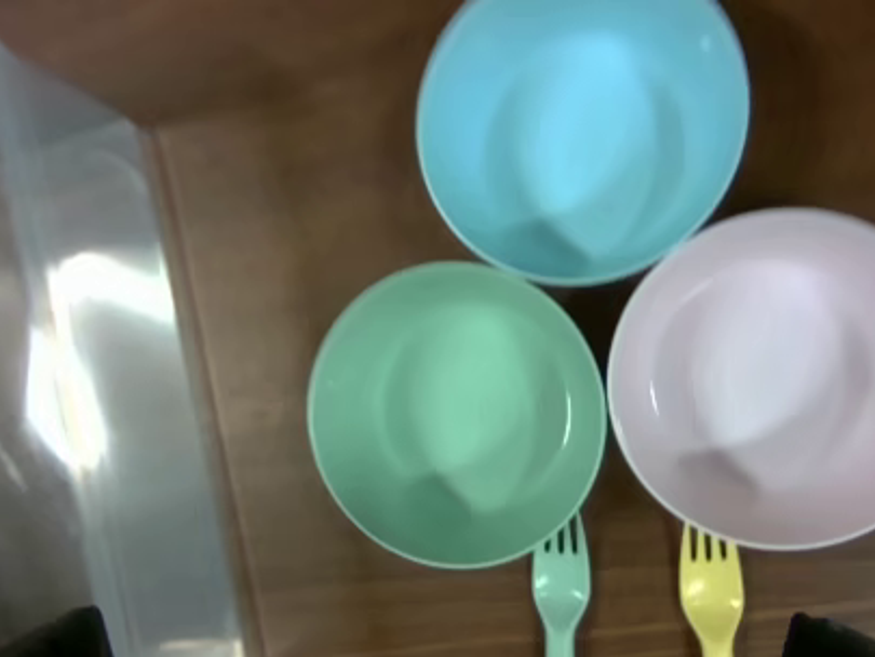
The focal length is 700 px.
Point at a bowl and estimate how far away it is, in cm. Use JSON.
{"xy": [789, 379], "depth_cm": 28.8}
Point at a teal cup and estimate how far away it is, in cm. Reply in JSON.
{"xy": [584, 98], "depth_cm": 30.2}
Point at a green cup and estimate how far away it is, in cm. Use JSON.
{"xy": [454, 392], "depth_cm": 32.3}
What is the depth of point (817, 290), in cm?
28.1
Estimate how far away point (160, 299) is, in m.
0.35
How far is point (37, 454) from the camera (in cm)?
38.3
